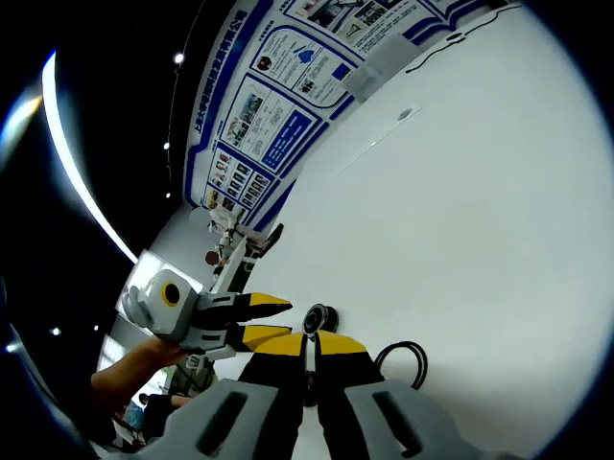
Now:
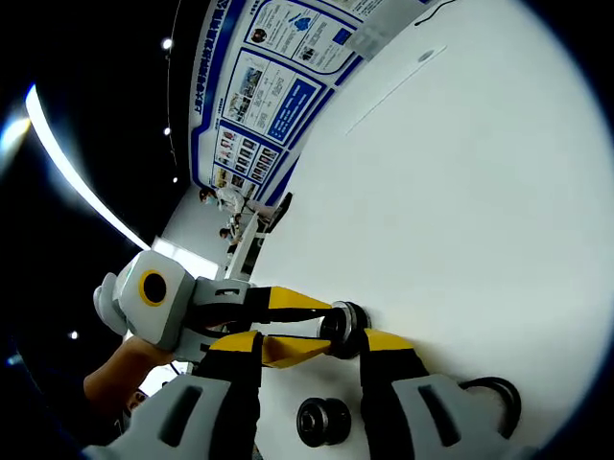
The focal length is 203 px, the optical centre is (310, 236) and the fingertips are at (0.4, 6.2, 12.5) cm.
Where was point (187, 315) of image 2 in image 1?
[192, 316]
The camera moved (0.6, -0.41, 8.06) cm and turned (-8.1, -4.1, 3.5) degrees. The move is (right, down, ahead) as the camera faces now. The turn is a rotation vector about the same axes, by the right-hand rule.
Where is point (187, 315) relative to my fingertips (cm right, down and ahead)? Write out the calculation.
In image 1: (192, 316)
Lens distortion: too large to triangulate
Estimated depth ≈ 13.6 cm
Right of the camera ≈ -10.2 cm
Down from the camera ≈ 6.5 cm
Offset = (right, down, depth) - fingertips = (-10.2, 6.5, 13.6) - (0.4, 6.2, 12.5) = (-10.6, 0.3, 1.1) cm
Between the fingers? no
